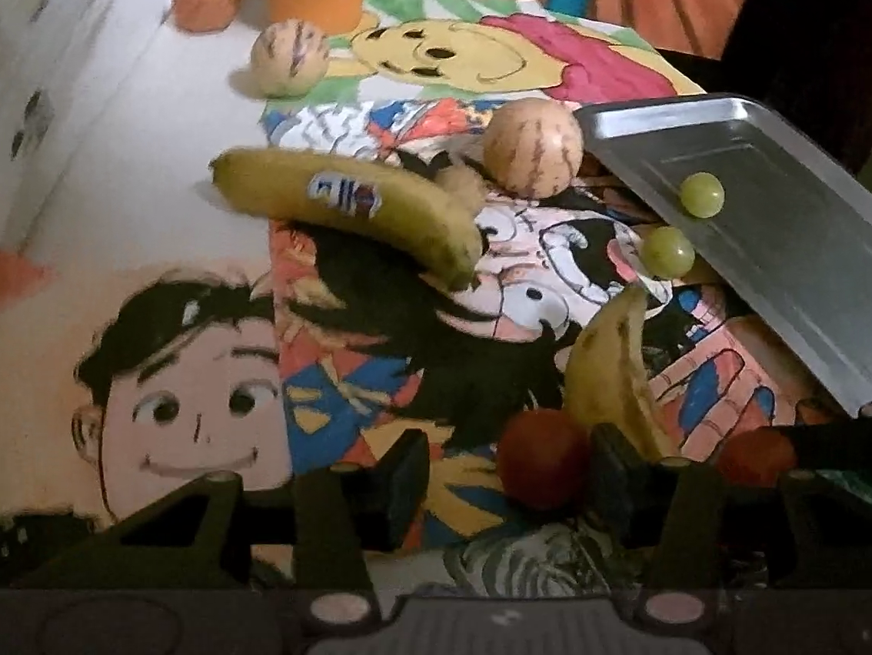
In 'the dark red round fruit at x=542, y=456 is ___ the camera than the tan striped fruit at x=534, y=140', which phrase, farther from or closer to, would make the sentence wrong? Farther from.
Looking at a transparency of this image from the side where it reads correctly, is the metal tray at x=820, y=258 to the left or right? Right.
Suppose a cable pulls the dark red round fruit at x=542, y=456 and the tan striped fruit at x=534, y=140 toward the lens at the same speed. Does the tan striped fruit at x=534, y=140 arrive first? No.
